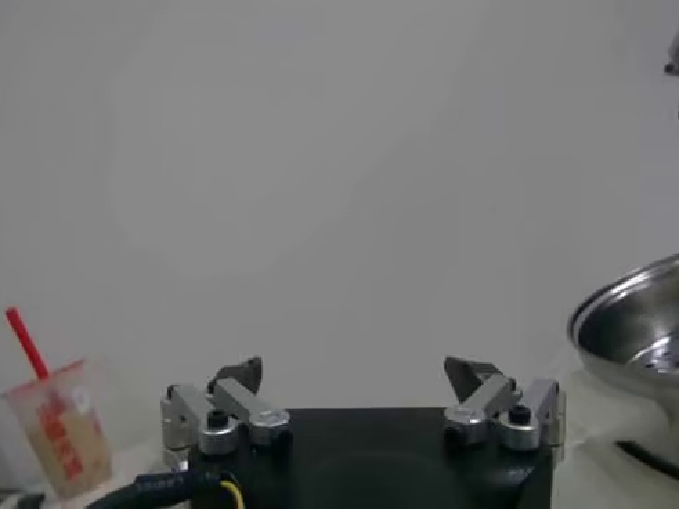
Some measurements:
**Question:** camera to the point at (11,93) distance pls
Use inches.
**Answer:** About 24.3in

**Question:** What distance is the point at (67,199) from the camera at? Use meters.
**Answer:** About 0.627m

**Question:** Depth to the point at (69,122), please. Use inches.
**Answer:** About 24.3in

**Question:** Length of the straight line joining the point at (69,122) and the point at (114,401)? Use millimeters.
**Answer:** About 397mm

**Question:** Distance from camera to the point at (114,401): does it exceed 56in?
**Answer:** No

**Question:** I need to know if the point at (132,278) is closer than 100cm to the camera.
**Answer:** Yes

